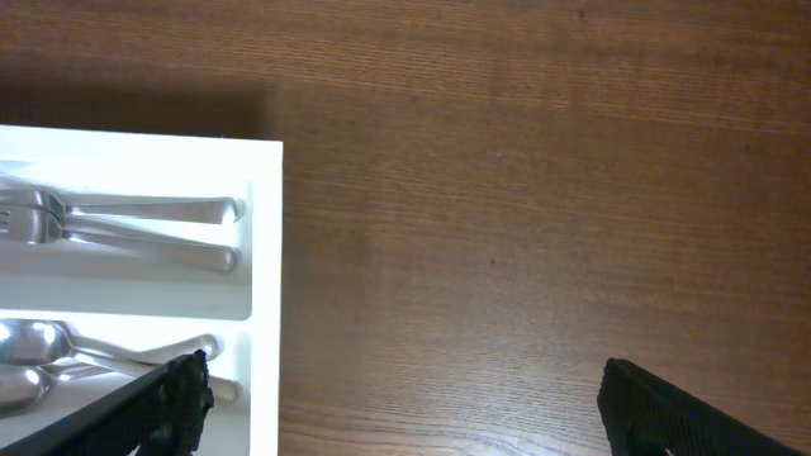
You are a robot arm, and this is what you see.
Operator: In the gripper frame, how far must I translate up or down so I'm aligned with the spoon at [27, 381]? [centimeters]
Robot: 15.9 down
